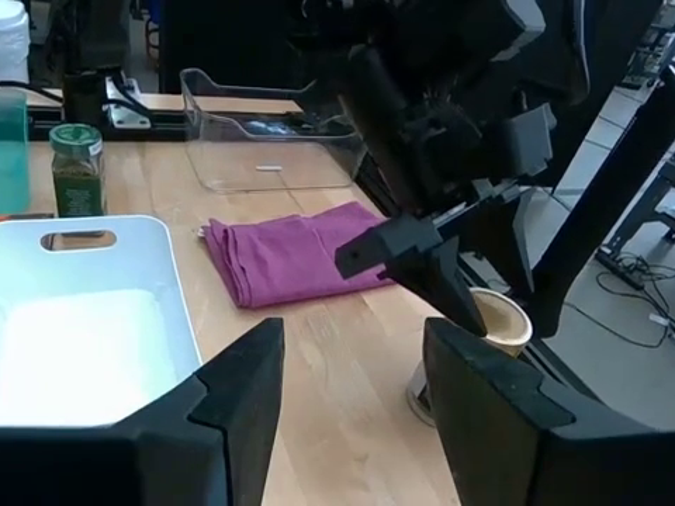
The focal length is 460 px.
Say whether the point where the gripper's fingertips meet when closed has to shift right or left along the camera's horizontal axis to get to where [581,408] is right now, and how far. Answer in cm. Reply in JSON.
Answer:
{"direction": "right", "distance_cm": 3.1}

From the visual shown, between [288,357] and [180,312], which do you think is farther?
[288,357]

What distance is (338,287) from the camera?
1.570 feet

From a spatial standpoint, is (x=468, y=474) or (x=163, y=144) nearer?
(x=468, y=474)

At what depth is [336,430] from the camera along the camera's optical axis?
14.07 inches

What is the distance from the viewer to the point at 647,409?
171.4 cm

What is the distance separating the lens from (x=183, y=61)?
1392 mm

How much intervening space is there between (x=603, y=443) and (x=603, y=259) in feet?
9.287

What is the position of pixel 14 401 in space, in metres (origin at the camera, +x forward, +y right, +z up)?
(0.308, -0.231, -0.106)

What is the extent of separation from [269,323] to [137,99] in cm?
72.7

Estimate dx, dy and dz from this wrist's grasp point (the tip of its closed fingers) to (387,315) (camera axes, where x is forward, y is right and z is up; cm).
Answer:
(37.0, 4.8, -4.6)

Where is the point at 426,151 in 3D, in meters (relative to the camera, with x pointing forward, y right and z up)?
(0.295, 0.056, 0.065)

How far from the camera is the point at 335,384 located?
39.3cm

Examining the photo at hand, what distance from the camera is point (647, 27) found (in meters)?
2.477

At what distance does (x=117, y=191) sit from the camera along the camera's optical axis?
1.754ft

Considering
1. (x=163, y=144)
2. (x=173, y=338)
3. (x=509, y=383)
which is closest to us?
(x=509, y=383)

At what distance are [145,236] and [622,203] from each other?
165.7 centimetres

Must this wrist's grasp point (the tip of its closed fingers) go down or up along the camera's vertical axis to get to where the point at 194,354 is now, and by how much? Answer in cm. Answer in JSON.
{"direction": "down", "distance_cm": 4.6}

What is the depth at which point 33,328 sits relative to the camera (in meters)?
0.358

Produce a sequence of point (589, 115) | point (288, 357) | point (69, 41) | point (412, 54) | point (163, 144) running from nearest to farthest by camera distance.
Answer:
point (412, 54) < point (288, 357) < point (69, 41) < point (163, 144) < point (589, 115)

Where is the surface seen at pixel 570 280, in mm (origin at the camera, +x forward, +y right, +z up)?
(1791, 883, -105)

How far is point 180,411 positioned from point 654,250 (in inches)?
129.83

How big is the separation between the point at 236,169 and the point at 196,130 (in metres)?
0.070

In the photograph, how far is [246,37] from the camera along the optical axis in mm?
1355

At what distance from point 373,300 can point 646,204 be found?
2.615 meters

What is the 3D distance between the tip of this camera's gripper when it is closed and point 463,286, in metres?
0.206

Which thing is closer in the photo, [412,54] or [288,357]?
[412,54]
